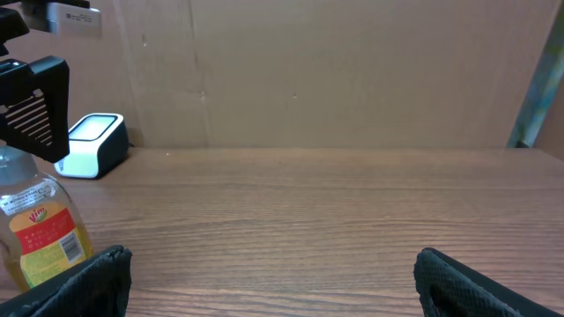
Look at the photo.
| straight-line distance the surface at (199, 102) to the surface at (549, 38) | 69 cm |
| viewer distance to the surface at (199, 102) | 61 cm |
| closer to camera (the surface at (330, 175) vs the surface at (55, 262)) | the surface at (55, 262) |
